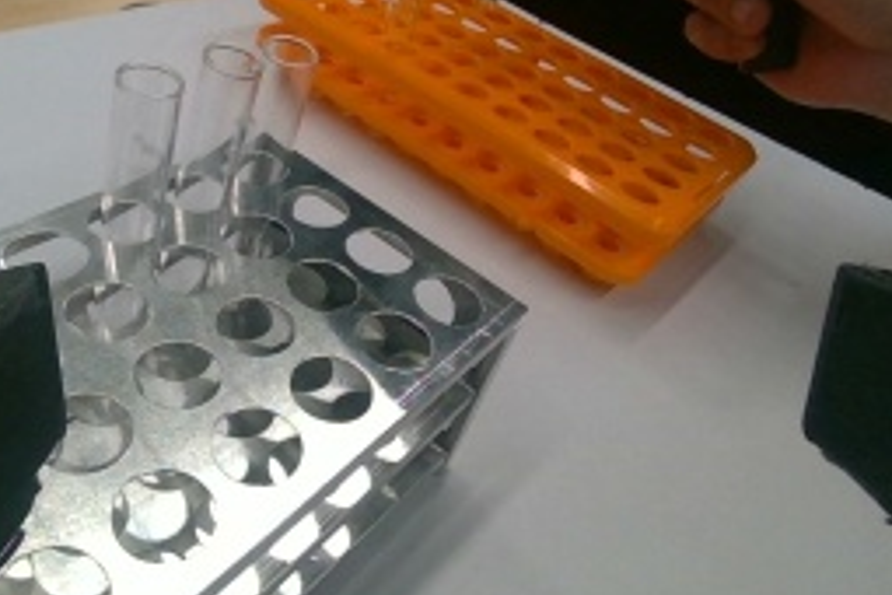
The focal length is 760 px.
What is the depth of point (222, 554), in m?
0.135
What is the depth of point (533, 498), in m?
0.248
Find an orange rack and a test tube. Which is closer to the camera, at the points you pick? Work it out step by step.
Orange rack: pixel (578, 148), depth ≈ 33.2 cm
Test tube: pixel (148, 85), depth ≈ 16.6 cm
Compare the depths: 16.6 < 33.2
Answer: test tube
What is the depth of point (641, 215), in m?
0.304
